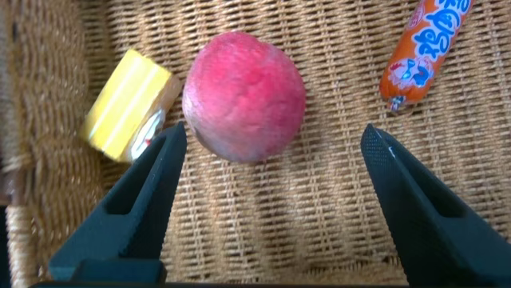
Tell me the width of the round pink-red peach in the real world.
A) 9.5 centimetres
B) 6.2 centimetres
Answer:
B)
